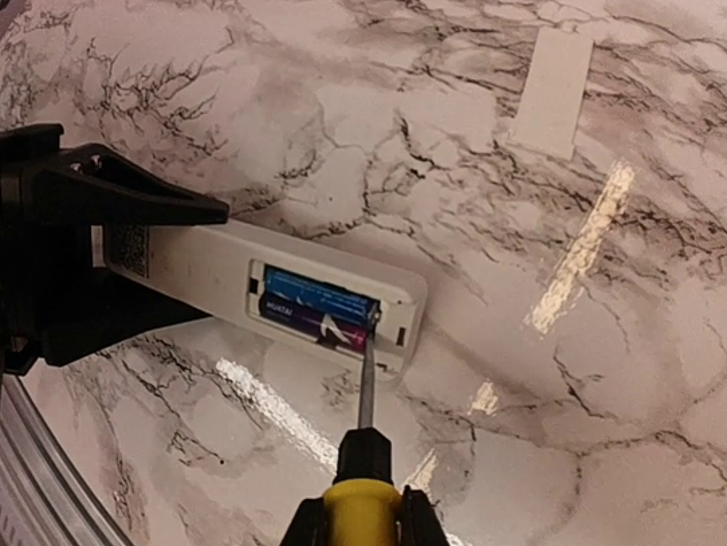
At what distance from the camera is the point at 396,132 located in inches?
7.35

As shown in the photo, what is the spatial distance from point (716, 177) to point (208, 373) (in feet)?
0.751

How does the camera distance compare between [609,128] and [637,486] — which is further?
[609,128]

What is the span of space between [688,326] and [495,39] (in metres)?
0.140

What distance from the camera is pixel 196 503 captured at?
188mm

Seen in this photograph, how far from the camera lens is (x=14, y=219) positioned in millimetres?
134

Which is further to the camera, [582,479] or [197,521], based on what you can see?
[197,521]

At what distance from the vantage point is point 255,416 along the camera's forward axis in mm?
185

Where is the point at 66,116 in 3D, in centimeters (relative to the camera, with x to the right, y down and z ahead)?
(-21.5, -11.6, 27.6)

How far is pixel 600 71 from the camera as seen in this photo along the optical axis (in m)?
0.162

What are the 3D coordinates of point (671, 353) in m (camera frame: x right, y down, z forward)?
(0.110, 0.028, 0.138)

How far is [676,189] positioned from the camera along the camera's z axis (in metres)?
0.146

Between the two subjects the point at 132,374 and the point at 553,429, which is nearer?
the point at 553,429

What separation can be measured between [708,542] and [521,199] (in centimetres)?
15.2

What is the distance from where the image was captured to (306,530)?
2.96 inches

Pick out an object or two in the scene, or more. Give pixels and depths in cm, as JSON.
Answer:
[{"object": "yellow-handled screwdriver", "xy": [362, 526], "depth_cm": 8.0}]

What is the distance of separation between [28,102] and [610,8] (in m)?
0.423

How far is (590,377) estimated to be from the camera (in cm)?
14.7
